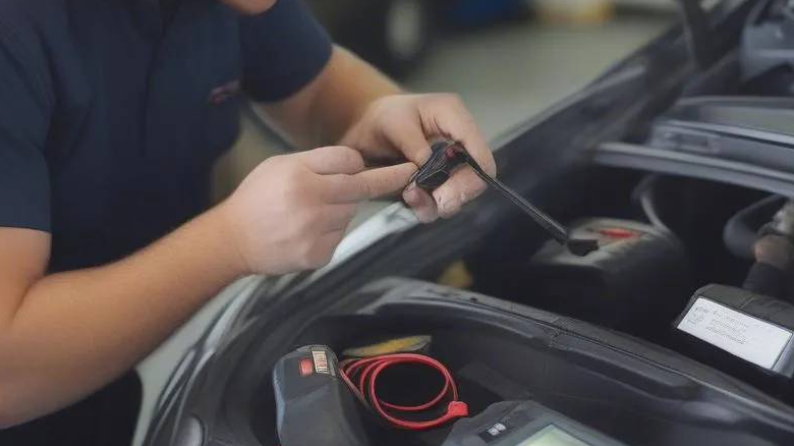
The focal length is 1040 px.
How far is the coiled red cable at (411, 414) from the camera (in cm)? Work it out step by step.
Endpoints: (346, 382), (456, 383)
Physical size ≈ 9.1 cm
Size in pixels = √((456 − 346)² + (383 − 382)²) = 110 px
Distance from the camera = focal length × physical size ÷ size in pixels = 1040 × 9.1 ÷ 110 = 86.0 cm
